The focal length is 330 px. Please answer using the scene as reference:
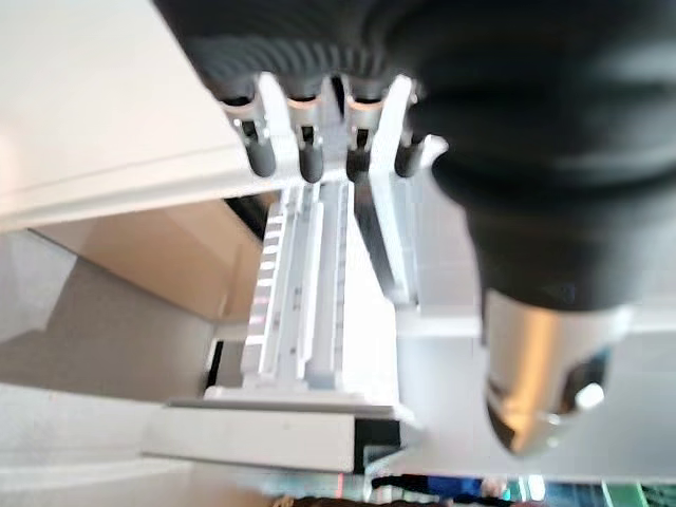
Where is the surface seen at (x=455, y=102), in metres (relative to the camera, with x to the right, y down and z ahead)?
(0.019, -0.030, 0.058)

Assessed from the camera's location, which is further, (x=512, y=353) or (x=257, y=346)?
(x=257, y=346)

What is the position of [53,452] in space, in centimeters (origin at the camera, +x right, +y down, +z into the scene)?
(-62.5, 38.5, 70.6)

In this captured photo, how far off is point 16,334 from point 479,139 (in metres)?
0.98

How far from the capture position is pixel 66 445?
0.73m

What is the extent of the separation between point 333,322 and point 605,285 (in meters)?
0.35

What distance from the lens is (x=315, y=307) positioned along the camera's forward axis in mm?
429

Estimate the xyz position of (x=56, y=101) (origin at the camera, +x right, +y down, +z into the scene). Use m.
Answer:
(-0.327, -0.194, 0.374)

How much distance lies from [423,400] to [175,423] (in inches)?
27.29

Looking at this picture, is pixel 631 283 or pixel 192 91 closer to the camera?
pixel 631 283

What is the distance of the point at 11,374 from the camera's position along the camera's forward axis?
67.8cm

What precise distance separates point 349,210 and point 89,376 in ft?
2.55

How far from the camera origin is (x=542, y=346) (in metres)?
0.08

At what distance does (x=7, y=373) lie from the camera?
0.67 m

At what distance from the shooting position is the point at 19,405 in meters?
0.68

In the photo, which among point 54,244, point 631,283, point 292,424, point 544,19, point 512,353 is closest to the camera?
point 544,19

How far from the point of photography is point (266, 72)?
3.24 inches

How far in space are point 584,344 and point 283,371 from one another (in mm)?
353

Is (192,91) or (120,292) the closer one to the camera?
(192,91)

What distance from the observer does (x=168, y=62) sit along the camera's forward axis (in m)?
0.31

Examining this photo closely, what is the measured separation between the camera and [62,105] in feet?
1.24

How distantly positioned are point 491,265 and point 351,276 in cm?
37.8

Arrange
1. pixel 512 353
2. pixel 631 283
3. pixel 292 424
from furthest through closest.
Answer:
pixel 292 424 > pixel 512 353 > pixel 631 283
